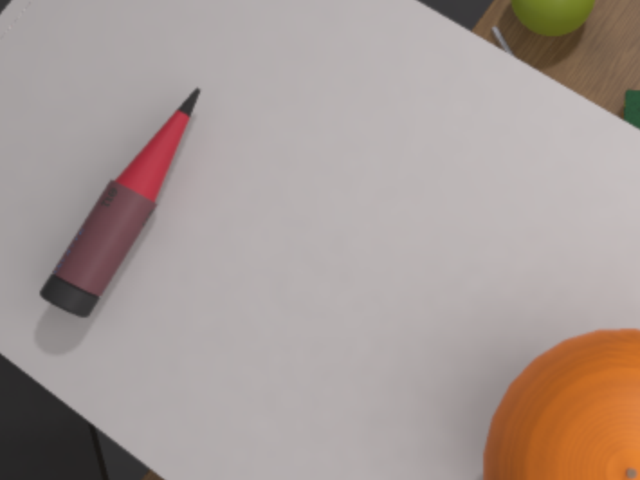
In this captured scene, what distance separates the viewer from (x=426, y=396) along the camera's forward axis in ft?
1.10

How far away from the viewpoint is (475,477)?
12.81 inches

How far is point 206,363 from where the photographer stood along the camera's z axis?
35.9cm

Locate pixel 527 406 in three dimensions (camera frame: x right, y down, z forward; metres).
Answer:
(0.058, 0.047, 0.263)

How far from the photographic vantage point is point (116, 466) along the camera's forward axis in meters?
1.57

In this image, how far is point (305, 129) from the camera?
14.56 inches

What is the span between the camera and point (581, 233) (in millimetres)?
333

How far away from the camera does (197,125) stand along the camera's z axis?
38.2 cm

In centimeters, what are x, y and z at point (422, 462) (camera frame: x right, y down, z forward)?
(3.6, 7.6, 33.1)

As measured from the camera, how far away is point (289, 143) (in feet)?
1.22

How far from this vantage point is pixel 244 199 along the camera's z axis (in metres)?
0.37
